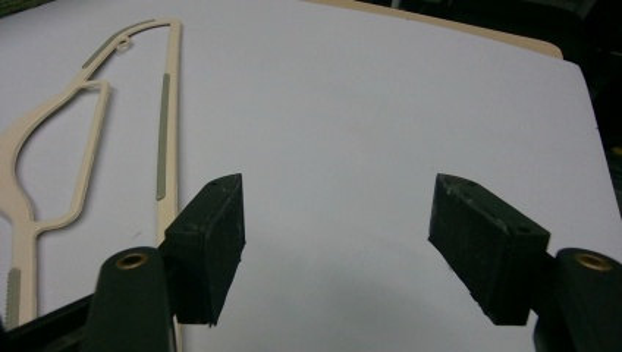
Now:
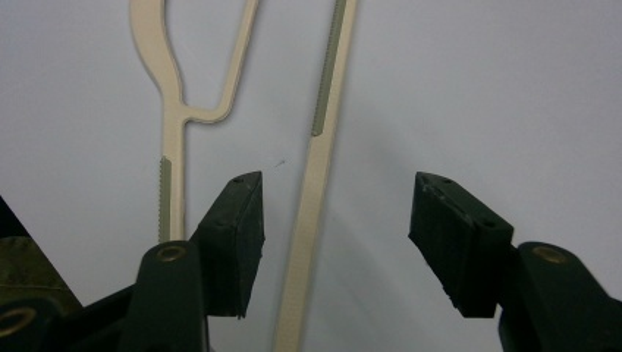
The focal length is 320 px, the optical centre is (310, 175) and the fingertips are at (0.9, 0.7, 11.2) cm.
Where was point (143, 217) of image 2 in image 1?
out of view
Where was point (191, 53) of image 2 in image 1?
[41, 185]
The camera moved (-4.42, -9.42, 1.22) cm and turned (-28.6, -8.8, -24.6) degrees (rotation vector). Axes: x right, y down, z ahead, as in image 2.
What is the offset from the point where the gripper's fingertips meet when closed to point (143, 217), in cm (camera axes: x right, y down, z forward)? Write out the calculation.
In image 1: out of view, so can't triangulate
Estimated depth: about 16.4 cm
Right of the camera = (x - centre x) * depth / focal length = (143 - 310) * 16.4 / 320 = -8.6 cm
Down from the camera = (y - centre y) * depth / focal length = (217 - 175) * 16.4 / 320 = 2.2 cm
Offset = (right, down, depth) - fingertips = (-8.6, 2.2, 16.4) - (0.9, 0.7, 11.2) = (-9.5, 1.5, 5.2) cm
Between the fingers? no
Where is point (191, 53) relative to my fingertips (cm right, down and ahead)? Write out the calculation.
In image 1: (41, 185)
Lens distortion: small
Corrected for the turn = (41, 185) rotated by (28.6, 8.8, 24.6) degrees = (128, -94)
Parallax in y = -94 - 53 = -147 px
Pixels from centre = -94 - 175 = -269 px
Depth = (focal length * move down - pixels from centre * move ahead) / parallax = (320 * (-9.42) - (-269) * 1.22) / (-147) = (-3014.4 - (-328.18)) / (-147) = -2686.22 / (-147) = 18.3 cm
Right of the camera = (x - centre x) * depth / focal length = (191 - 310) * 18.3 / 320 = -6.8 cm
Down from the camera = (y - centre y) * depth / focal length = (53 - 175) * 18.3 / 320 = -7.0 cm
Offset = (right, down, depth) - fingertips = (-6.8, -7.0, 18.3) - (0.9, 0.7, 11.2) = (-7.7, -7.7, 7.1) cm
Between the fingers? no
